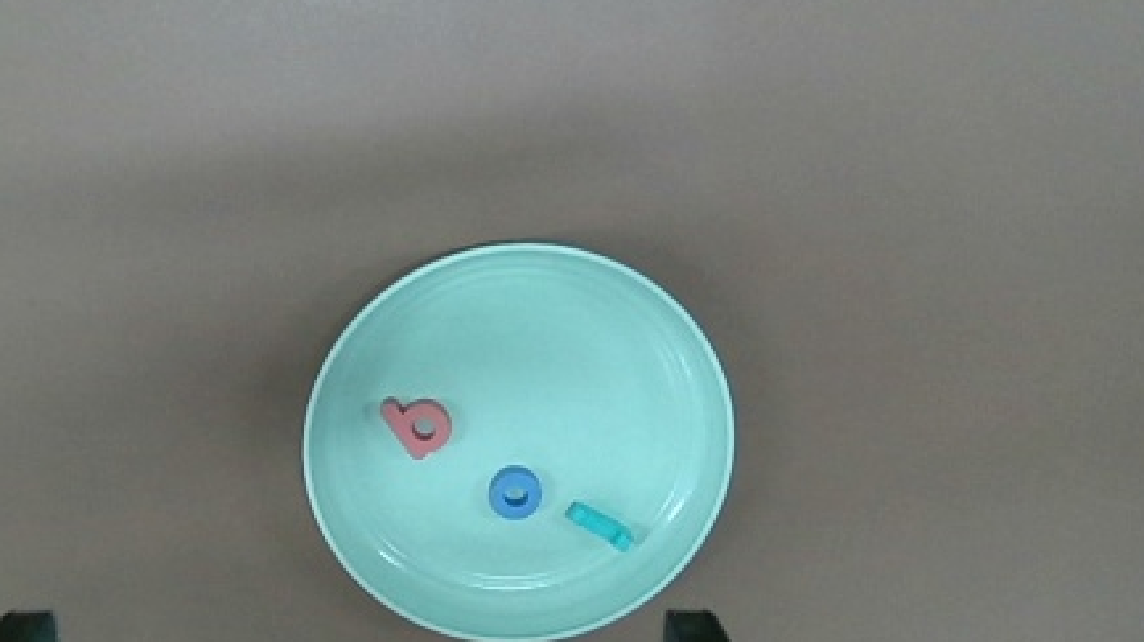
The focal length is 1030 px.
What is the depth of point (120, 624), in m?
0.51
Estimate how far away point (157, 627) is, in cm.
50.9
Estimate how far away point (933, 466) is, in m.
0.50
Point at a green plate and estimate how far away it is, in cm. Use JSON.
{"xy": [569, 373], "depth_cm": 48.1}
